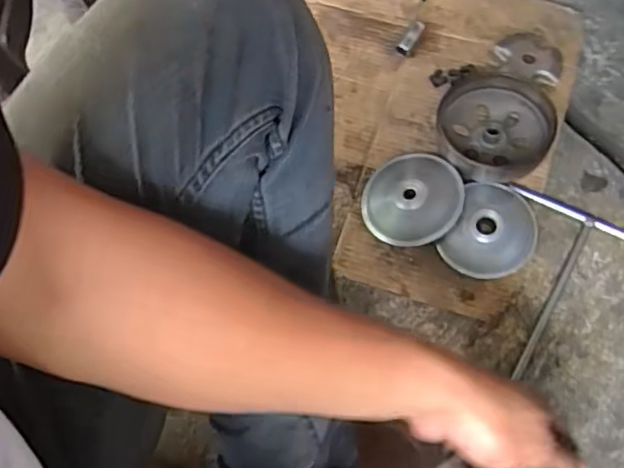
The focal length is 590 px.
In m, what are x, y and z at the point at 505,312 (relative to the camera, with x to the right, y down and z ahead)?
(0.212, 0.085, 0.627)

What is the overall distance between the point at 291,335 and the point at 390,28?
572mm

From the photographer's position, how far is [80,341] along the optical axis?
0.914 ft

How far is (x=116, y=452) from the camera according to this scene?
0.40 metres

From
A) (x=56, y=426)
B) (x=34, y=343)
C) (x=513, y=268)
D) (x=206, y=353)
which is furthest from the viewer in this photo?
(x=513, y=268)

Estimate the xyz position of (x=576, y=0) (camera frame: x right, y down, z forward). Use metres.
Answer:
(0.362, -0.318, 0.797)

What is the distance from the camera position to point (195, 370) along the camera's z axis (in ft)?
0.99

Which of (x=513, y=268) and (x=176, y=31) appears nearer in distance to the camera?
(x=176, y=31)

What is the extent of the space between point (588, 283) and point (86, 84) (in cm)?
53.9

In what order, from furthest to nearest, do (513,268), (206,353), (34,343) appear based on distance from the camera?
(513,268), (206,353), (34,343)

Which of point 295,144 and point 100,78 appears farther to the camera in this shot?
point 295,144

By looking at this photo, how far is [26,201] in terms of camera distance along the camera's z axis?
0.823ft

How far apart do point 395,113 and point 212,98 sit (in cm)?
43.9

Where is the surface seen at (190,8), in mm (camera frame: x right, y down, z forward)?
(-65, -121, 325)

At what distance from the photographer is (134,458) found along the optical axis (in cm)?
42.0

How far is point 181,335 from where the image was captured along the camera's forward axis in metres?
0.29

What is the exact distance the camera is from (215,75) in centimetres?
32.0

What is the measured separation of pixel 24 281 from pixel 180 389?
0.317ft

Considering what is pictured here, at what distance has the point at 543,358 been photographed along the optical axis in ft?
2.00

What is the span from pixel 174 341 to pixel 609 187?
56.7 cm

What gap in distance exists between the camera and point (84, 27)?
33.0 cm

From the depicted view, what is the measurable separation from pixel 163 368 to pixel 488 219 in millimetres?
443

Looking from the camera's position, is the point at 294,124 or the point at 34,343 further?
the point at 294,124
